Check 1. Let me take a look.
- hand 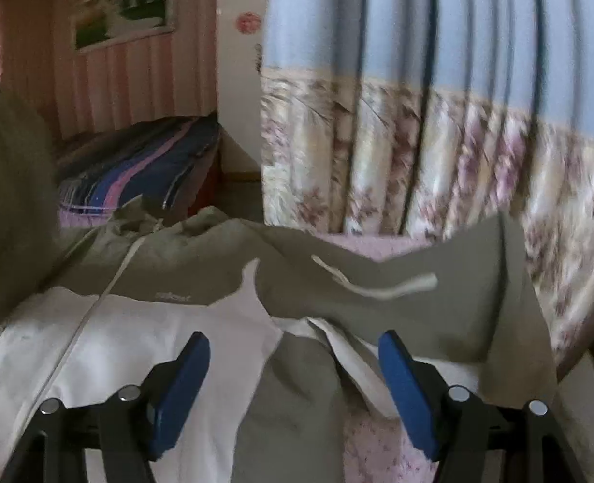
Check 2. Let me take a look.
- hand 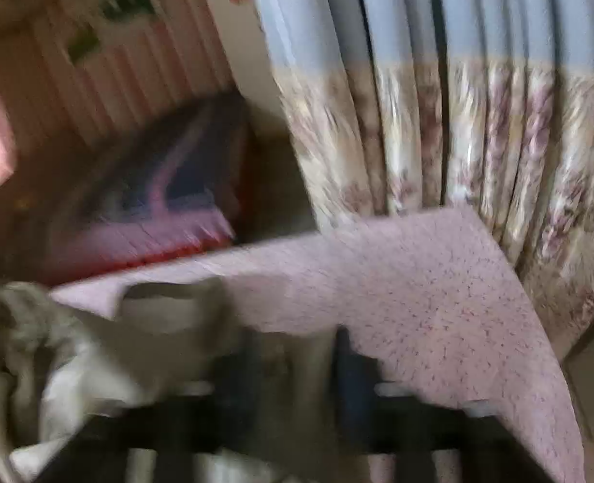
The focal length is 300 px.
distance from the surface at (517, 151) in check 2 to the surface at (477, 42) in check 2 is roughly 0.189 m
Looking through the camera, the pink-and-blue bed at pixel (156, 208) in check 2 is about 1.218 m away.
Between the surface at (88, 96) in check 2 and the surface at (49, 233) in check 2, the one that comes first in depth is the surface at (49, 233) in check 2.
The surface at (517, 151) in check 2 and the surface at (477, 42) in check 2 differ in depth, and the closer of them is the surface at (477, 42) in check 2.
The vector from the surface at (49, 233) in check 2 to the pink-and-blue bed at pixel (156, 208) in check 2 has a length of 0.926 m.
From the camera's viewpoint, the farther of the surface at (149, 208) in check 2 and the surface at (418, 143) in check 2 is the surface at (149, 208) in check 2.
